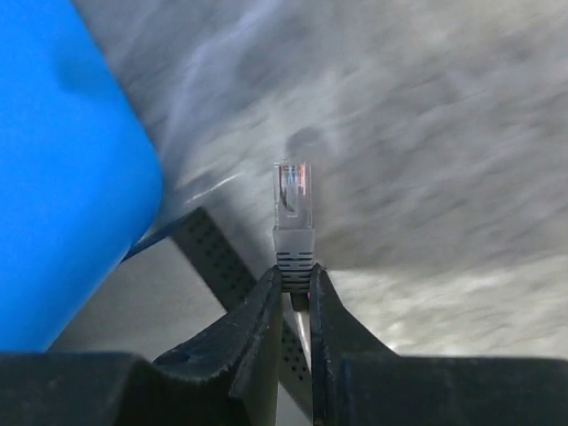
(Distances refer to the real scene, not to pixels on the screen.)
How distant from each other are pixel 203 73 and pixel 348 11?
0.05m

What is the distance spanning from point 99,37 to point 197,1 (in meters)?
0.04

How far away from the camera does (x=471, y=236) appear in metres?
0.14

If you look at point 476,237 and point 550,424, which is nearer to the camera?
point 550,424

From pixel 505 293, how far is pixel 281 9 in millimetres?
116

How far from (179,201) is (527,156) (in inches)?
4.63

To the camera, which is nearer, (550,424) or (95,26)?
(550,424)

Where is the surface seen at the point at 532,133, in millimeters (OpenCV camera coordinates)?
(71, -23, 120)

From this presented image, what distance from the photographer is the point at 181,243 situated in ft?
0.53

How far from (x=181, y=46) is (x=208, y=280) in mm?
82

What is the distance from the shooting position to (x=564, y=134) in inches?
4.62

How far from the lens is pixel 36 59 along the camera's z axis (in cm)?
12.2

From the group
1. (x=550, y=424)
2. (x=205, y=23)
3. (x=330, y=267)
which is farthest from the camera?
(x=330, y=267)

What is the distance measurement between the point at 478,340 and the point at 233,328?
10.4cm

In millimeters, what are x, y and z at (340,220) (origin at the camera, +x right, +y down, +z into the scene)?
(19, 2, 148)

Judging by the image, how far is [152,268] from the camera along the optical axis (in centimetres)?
18.0

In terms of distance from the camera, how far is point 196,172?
15.6 cm

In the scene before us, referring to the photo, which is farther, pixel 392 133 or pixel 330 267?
pixel 330 267

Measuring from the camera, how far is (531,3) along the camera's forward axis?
0.11 metres

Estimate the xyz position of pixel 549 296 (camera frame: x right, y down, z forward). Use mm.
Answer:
(89, 28, 138)

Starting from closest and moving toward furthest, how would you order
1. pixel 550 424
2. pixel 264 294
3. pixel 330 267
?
pixel 550 424 < pixel 264 294 < pixel 330 267

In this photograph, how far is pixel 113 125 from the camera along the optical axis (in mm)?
138

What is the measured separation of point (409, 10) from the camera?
0.383 feet
